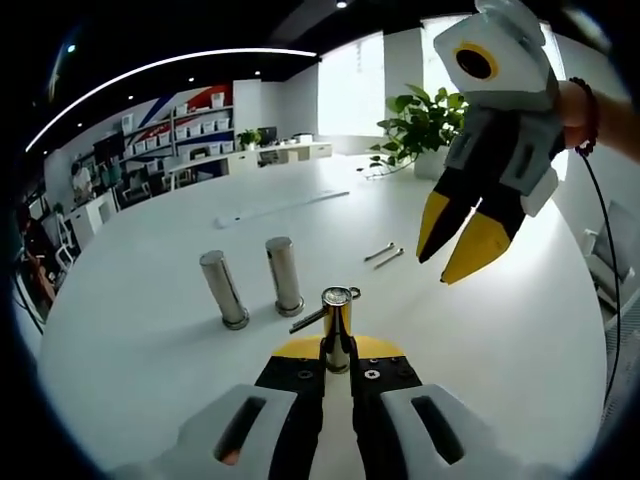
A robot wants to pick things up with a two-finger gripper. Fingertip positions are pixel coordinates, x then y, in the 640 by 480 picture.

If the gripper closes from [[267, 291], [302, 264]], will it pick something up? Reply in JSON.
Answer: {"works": true}

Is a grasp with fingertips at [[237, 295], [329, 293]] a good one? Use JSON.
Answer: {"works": false, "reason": "slips"}

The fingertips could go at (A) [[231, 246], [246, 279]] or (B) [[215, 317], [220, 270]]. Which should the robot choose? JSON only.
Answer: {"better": "B", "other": "slips"}

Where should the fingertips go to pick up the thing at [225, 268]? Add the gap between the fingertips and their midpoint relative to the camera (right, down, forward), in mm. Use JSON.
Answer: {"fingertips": [[187, 295], [263, 282]], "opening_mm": 66, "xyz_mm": [-84, 36, 145]}

